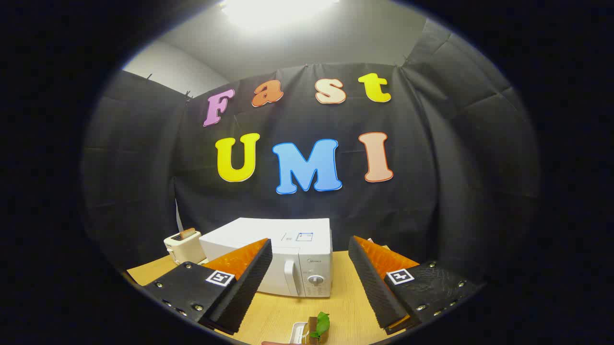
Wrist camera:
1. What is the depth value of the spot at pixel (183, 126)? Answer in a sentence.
In this image, the depth of the spot at pixel (183, 126) is roughly 86.5 cm.
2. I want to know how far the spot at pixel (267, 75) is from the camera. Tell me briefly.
The depth of the spot at pixel (267, 75) is 82.4 cm.
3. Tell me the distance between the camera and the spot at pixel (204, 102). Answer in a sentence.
The spot at pixel (204, 102) lies at roughly 86.2 cm from the camera.
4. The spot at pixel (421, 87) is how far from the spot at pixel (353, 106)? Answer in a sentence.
Measured in 3D, the distance from the spot at pixel (353, 106) to the spot at pixel (421, 87) is 47.3 cm.
